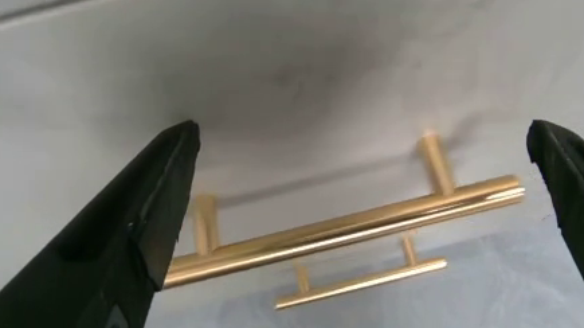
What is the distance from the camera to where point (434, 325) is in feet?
1.802

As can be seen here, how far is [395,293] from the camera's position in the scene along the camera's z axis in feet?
1.871

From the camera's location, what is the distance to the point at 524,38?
128 millimetres

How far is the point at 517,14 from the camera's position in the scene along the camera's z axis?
11.8 centimetres

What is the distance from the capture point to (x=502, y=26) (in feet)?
0.400

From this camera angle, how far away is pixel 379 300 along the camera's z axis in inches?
22.60

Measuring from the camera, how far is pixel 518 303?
53.1cm
